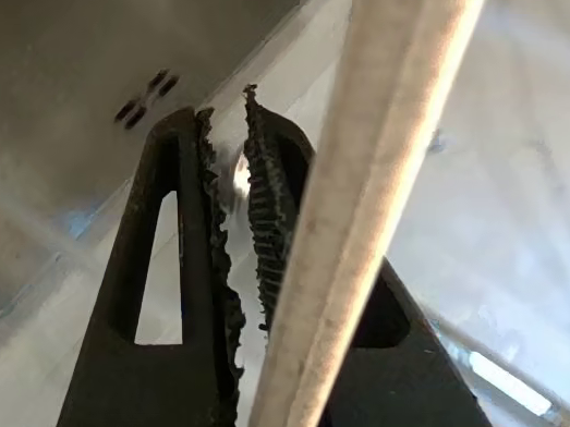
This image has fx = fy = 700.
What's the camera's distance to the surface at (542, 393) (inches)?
16.6 in
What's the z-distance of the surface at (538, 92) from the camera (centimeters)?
60.9 cm
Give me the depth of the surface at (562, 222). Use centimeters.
55.4 cm
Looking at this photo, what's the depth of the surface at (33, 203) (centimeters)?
39.8 cm
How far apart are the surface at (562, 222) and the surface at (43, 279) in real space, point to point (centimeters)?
37.8 cm
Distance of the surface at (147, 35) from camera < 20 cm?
no
